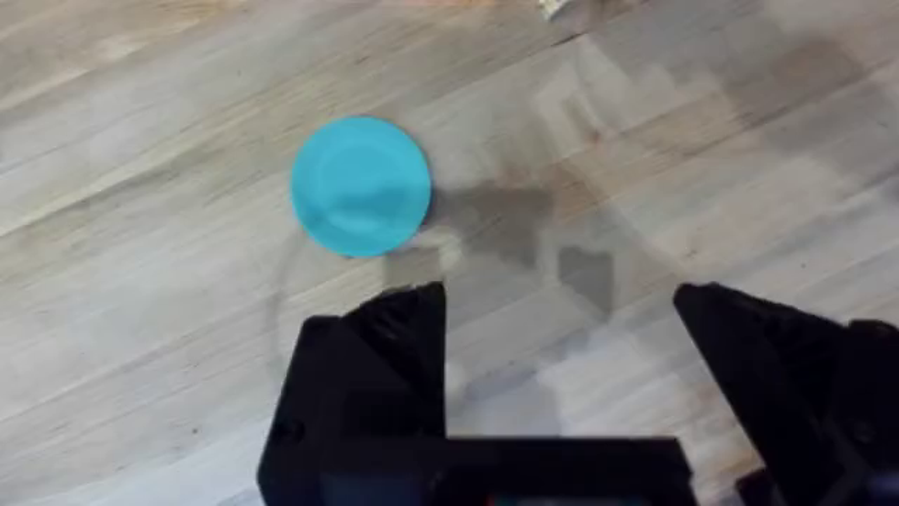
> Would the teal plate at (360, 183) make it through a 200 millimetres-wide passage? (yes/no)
yes
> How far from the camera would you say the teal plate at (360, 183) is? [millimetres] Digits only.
423
